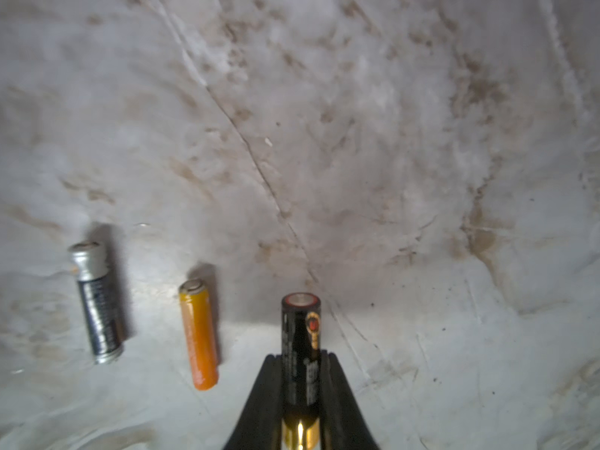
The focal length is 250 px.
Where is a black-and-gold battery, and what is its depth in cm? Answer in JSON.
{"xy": [300, 324], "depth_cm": 8.1}
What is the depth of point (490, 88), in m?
0.098
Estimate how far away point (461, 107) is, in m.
0.098
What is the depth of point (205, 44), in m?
0.080
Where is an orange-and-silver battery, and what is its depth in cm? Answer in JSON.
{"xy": [193, 291], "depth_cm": 9.3}
